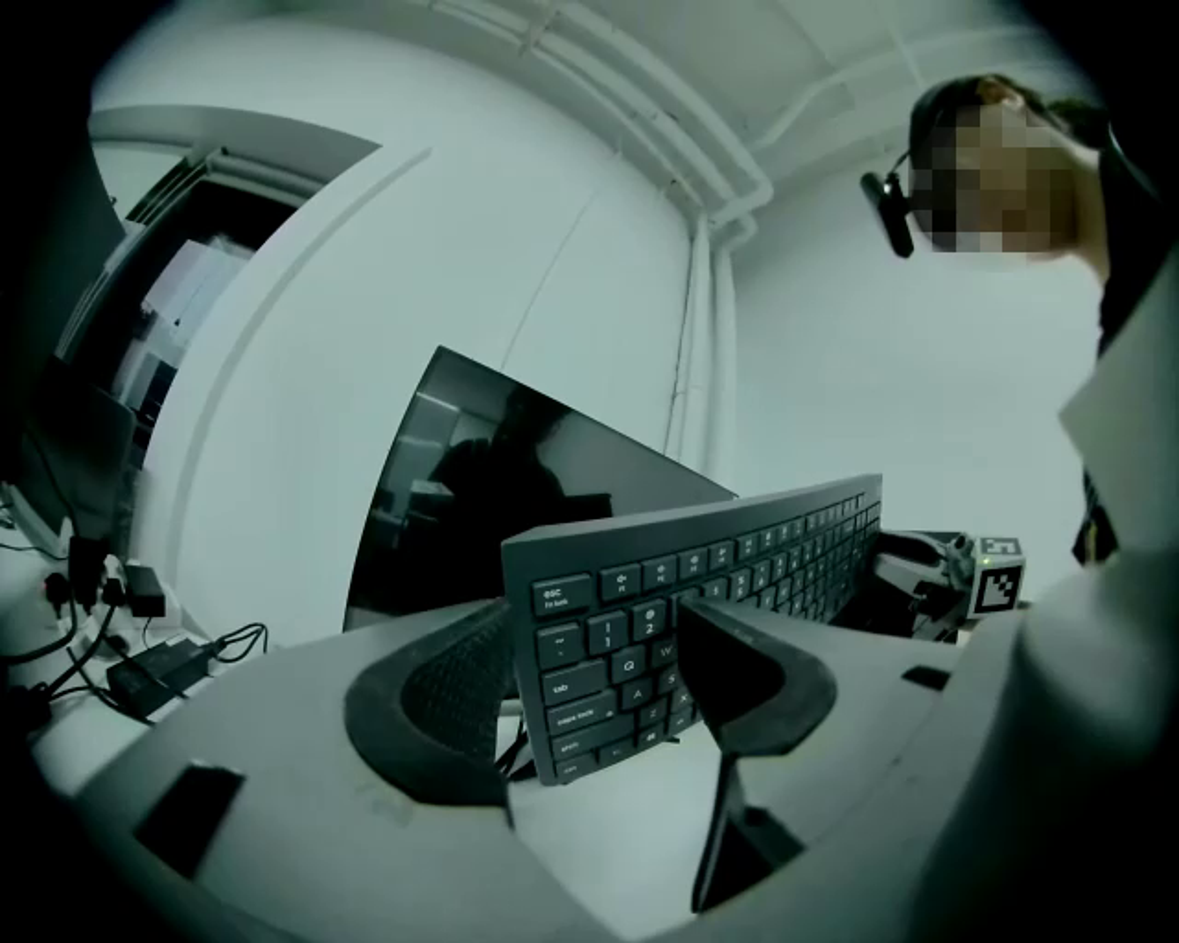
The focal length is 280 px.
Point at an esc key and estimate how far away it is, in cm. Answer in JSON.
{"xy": [557, 597], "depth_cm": 8.6}
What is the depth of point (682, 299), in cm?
100.9
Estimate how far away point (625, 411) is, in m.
0.75
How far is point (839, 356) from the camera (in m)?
0.85
